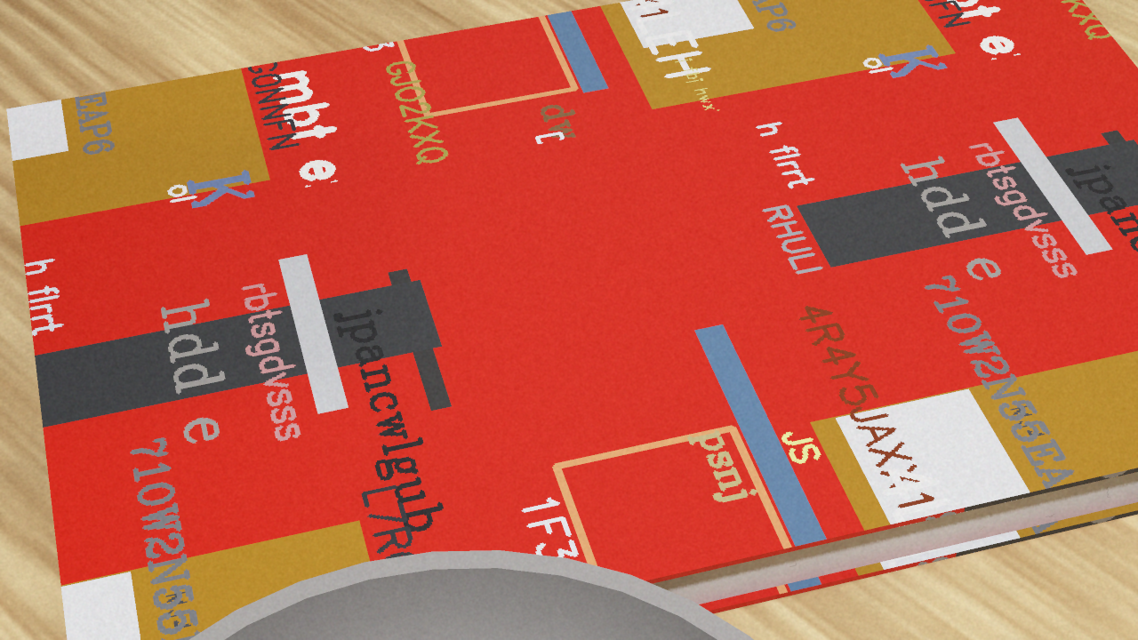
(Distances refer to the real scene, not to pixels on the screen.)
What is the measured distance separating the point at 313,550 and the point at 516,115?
0.348 feet

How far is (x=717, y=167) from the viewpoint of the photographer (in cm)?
34.9

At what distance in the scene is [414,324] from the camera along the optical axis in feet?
1.053

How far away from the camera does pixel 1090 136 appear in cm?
35.3

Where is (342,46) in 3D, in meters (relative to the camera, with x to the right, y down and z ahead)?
(-0.045, -0.055, 0.396)

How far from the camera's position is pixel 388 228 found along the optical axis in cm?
33.8

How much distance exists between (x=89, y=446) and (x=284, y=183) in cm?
6.7

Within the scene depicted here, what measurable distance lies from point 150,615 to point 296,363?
0.173ft

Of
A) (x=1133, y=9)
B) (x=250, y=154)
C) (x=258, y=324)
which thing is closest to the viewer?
(x=258, y=324)

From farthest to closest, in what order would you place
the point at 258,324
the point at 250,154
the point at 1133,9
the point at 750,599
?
the point at 1133,9, the point at 250,154, the point at 258,324, the point at 750,599

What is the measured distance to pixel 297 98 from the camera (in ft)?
1.199

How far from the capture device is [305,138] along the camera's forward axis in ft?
1.171

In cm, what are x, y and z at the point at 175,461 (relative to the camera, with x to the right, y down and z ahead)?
(-6.0, 2.2, 30.0)

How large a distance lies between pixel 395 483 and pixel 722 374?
0.055 meters

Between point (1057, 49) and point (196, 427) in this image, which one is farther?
point (1057, 49)

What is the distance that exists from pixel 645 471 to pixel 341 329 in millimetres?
58

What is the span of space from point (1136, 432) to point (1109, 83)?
8.9 centimetres

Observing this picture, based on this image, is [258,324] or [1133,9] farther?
[1133,9]

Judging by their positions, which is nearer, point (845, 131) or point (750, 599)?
point (750, 599)

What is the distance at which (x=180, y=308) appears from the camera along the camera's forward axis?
12.78 inches

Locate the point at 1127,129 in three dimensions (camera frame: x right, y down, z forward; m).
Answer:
(0.100, -0.034, 0.355)

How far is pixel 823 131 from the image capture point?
1.167 ft

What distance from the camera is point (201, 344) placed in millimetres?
319
